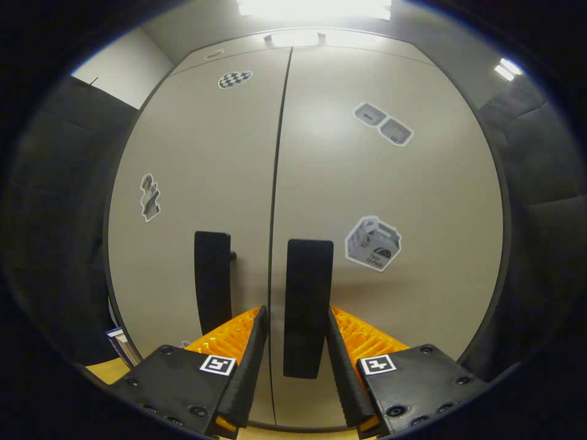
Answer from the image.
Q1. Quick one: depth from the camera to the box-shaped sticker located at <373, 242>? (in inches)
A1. Somewhere near 5.6 in.

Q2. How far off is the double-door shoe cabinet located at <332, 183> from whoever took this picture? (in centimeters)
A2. I'd estimate 15.2 cm.

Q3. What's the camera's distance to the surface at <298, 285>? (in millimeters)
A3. About 107 mm.

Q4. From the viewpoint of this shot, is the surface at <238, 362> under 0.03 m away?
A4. No.

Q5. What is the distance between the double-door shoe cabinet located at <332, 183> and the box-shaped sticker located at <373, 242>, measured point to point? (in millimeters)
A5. About 63 mm apart.

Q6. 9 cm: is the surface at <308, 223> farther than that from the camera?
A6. Yes.

